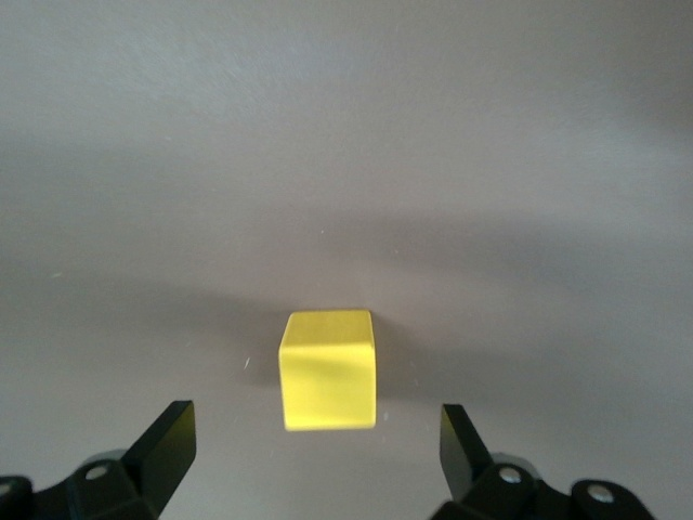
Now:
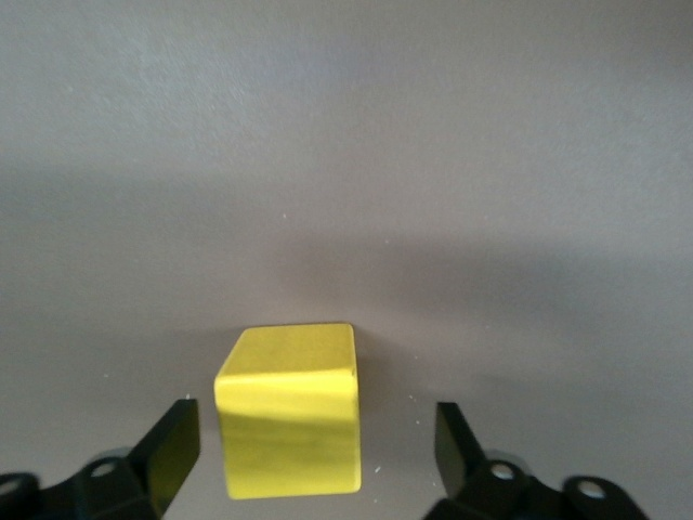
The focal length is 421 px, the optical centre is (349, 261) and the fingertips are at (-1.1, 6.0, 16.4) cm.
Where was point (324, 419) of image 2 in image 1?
[351, 376]
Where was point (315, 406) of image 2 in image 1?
[346, 367]
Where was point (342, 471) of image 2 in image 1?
[363, 412]
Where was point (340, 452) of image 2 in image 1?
[362, 399]
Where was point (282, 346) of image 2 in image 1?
[321, 326]
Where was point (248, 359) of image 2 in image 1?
[299, 335]
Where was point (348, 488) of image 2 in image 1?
[367, 424]
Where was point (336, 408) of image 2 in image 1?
[360, 369]
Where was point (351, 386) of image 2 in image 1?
[371, 355]
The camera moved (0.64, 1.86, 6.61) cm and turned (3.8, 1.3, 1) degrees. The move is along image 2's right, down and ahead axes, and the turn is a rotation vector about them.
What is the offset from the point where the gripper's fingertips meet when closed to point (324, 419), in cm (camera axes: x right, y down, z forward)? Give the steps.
Same point in image 1: (351, 376)
Lens distortion: small
With the camera's turn undone = (351, 376) rotated by (-3.8, -1.3, -1) degrees = (344, 407)
Parallax in x = 344 - 324 = 20 px
Pixels from centre = 344 - 349 = -5 px
Depth = (focal length * move right - pixels from centre * move ahead) / parallax = (421 * 0.64 - (-5) * 6.61) / 20 = (269.44 - (-33.05)) / 20 = 302.49 / 20 = 15.1 cm
Right of the camera = (x - centre x) * depth / focal length = (324 - 349) * 15.1 / 421 = -0.9 cm
Down from the camera = (y - centre y) * depth / focal length = (419 - 261) * 15.1 / 421 = 5.7 cm
Offset = (right, down, depth) - fingertips = (-0.9, 5.7, 15.1) - (-1.1, 6.0, 16.4) = (0.2, -0.3, -1.3) cm
Between the fingers? yes
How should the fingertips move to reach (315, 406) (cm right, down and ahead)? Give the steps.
Same point in image 1: (346, 367)
Lens distortion: small
With the camera's turn undone = (346, 367) rotated by (-3.8, -1.3, -1) degrees = (338, 397)
Parallax in x = 338 - 315 = 23 px
Pixels from centre = 338 - 349 = -11 px
Depth = (focal length * move right - pixels from centre * move ahead) / parallax = (421 * 0.64 - (-11) * 6.61) / 23 = (269.44 - (-72.71)) / 23 = 342.15 / 23 = 14.9 cm
Right of the camera = (x - centre x) * depth / focal length = (315 - 349) * 14.9 / 421 = -1.2 cm
Down from the camera = (y - centre y) * depth / focal length = (406 - 261) * 14.9 / 421 = 5.1 cm
Offset = (right, down, depth) - fingertips = (-1.2, 5.1, 14.9) - (-1.1, 6.0, 16.4) = (-0.1, -0.9, -1.5) cm
Between the fingers? yes
